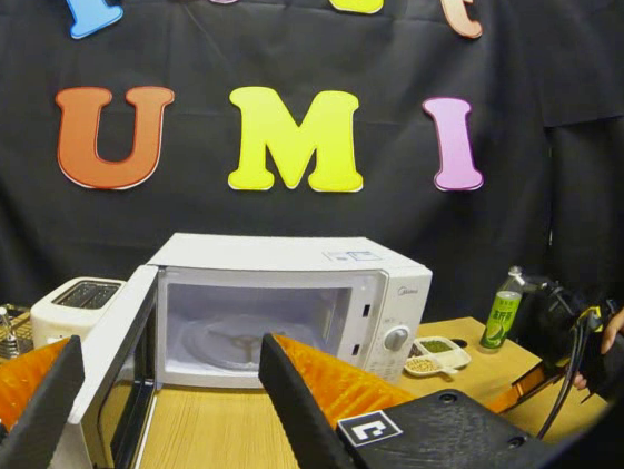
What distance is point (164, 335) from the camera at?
Around 0.423 metres.

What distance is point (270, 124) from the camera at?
Around 0.810 metres.

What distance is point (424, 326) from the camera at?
Around 0.828 metres.

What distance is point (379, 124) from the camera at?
Around 0.875 metres.

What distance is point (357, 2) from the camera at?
Around 0.829 metres.

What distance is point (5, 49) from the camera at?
Around 0.552 metres.

